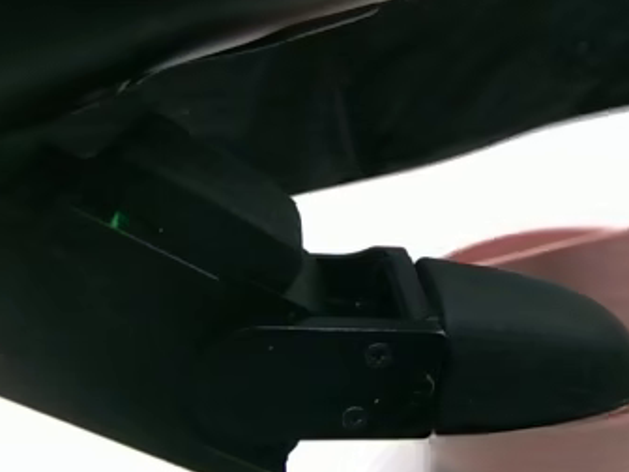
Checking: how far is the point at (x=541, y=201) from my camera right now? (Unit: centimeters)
46.6 centimetres

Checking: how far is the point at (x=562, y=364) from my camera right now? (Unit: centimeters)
10.6 centimetres

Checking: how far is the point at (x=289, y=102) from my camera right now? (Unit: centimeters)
98.7 centimetres

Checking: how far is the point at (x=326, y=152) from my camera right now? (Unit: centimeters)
102.0 centimetres

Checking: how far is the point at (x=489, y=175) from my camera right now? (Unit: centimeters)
52.7 centimetres

